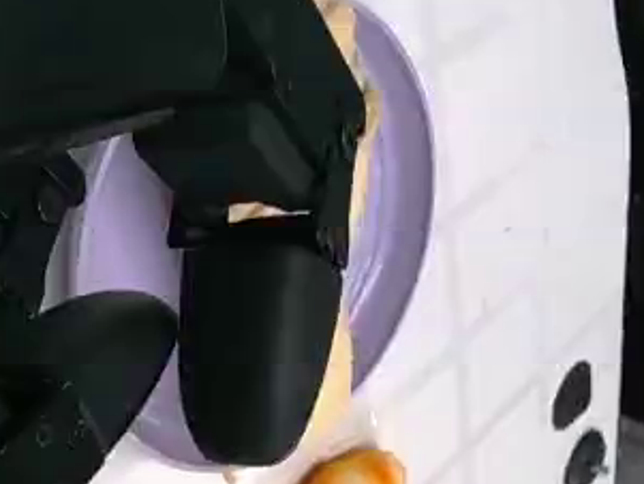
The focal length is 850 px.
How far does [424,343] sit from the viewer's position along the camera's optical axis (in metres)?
0.49

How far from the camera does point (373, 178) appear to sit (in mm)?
407

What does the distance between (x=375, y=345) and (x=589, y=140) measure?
25.0cm

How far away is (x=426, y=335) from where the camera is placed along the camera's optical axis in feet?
1.61

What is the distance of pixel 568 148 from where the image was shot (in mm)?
557

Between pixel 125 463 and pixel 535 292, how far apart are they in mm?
328

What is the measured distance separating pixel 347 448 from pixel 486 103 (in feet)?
0.67

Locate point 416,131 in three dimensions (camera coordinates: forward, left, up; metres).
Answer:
(0.400, -0.042, 0.051)

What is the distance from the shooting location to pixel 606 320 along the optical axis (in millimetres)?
676

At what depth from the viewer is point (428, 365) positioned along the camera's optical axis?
0.50 metres

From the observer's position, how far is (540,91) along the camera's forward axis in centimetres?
51.4

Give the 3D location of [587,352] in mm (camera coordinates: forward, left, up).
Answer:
(665, -202, -86)

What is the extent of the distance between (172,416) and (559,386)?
0.38 meters

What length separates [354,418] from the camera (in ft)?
1.50

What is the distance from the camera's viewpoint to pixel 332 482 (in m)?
0.43

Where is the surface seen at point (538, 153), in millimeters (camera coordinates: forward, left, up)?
(531, -130, 53)
